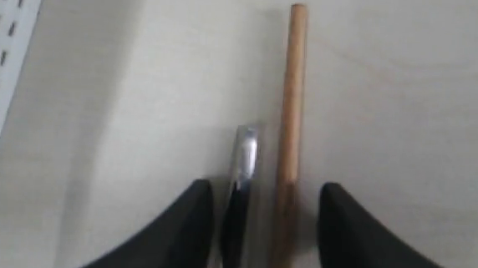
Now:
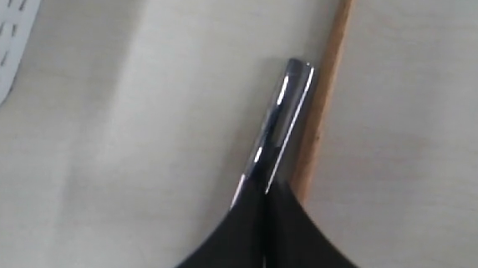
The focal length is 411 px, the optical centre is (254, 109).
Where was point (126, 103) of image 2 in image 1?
[107, 187]
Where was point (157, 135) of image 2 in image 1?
[141, 221]
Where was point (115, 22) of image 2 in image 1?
[94, 100]
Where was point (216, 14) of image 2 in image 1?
[202, 83]
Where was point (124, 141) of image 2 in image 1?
[105, 230]
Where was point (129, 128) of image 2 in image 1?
[111, 215]
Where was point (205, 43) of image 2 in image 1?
[191, 116]
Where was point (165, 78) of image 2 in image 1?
[148, 157]
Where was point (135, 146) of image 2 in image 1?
[117, 235]
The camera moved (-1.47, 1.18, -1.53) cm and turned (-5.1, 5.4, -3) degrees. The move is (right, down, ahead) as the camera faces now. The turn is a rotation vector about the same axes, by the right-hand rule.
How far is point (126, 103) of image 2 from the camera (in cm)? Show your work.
Same point in image 1: (107, 187)
Lens distortion: small
Corrected for the turn = (107, 187) rotated by (5.1, -5.4, 3) degrees = (61, 143)
Parallax in x = 61 - 126 = -65 px
Pixels from centre = 61 - 254 = -193 px
Depth = (focal length * move right - pixels from centre * move ahead) / parallax = (411 * (-1.47) - (-193) * (-1.53)) / (-65) = (-604.17 - 295.29) / (-65) = -899.46 / (-65) = 13.8 cm
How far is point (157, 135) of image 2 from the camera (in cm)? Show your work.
Same point in image 1: (141, 221)
Lens distortion: small
Corrected for the turn = (141, 221) rotated by (5.1, -5.4, 3) degrees = (96, 178)
Parallax in x = 96 - 157 = -61 px
Pixels from centre = 96 - 254 = -158 px
Depth = (focal length * move right - pixels from centre * move ahead) / parallax = (411 * (-1.47) - (-158) * (-1.53)) / (-61) = (-604.17 - 241.74) / (-61) = -845.91 / (-61) = 13.9 cm
